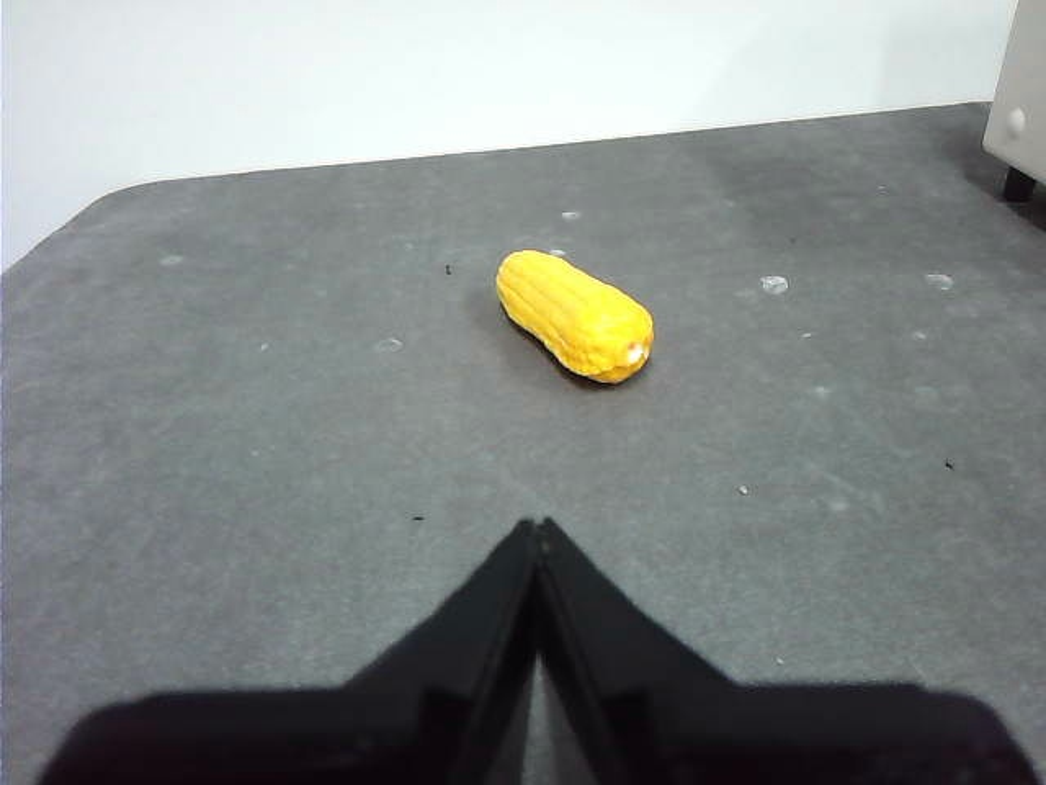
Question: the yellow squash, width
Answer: About 4.6 centimetres.

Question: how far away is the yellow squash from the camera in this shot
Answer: Its depth is about 35.0 centimetres.

